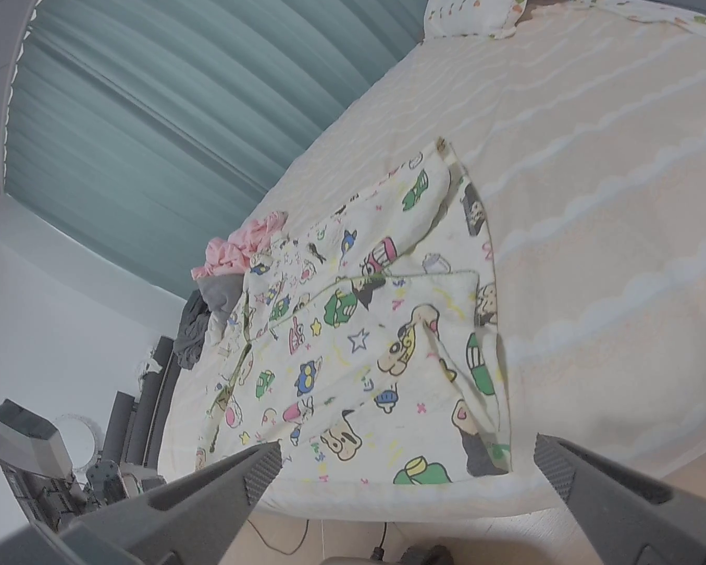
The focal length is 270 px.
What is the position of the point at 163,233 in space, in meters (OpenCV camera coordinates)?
(-1.588, -0.426, 2.051)

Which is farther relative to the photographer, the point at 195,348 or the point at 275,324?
the point at 195,348

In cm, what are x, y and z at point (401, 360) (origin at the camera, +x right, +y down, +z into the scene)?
(3.3, 5.4, 17.8)

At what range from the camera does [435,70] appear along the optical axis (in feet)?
1.807

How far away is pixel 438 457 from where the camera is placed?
0.455 feet

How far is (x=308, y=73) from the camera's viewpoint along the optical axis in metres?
1.333

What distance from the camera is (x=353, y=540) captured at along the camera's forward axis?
555mm

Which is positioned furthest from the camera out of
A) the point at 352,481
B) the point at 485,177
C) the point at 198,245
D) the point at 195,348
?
the point at 198,245

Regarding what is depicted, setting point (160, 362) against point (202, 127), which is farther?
point (160, 362)

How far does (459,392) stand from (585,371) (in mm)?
74

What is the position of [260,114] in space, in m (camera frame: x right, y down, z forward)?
(-0.584, -1.011, 1.493)

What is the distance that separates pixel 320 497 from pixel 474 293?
0.754 ft

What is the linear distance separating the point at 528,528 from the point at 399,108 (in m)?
0.920

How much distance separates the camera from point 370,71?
1320mm

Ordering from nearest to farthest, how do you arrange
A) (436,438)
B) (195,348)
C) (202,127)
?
(436,438), (195,348), (202,127)

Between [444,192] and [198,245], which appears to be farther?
[198,245]

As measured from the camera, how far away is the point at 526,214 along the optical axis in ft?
0.589

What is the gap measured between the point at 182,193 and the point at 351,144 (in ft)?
5.638

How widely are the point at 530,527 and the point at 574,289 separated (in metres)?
0.517

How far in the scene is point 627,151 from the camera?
13.0cm

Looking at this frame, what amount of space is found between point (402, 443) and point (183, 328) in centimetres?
102.1

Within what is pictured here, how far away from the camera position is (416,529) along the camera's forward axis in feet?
1.506

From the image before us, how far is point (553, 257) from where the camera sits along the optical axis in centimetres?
14.7
